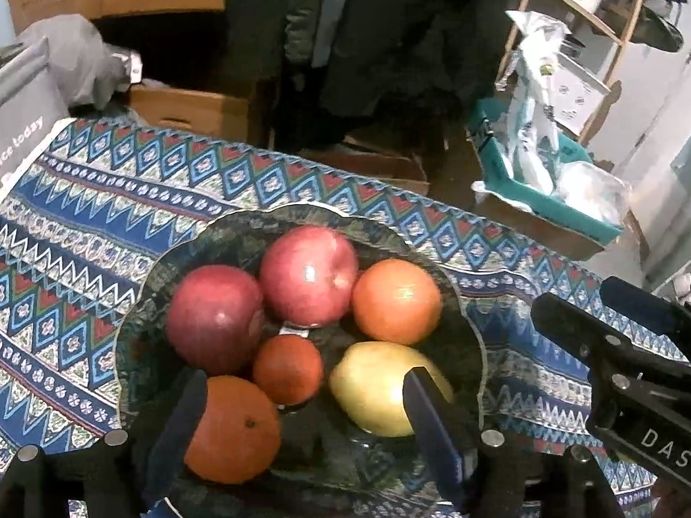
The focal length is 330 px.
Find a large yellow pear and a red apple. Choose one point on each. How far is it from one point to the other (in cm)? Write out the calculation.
Large yellow pear: pixel (366, 380), depth ~ 19.1 cm
Red apple: pixel (309, 267), depth ~ 21.0 cm
Difference across the image ~ 7.6 cm
Depth difference = 21.0 - 19.1 = 1.9 cm
Distance = sqrt(difference across the image**2 + depth difference**2) = sqrt(7.6**2 + 1.9**2) = 7.8 cm
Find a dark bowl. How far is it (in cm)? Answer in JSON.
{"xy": [339, 486], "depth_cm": 20.0}
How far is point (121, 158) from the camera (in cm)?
31.1
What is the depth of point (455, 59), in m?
0.432
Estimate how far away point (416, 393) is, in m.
0.099
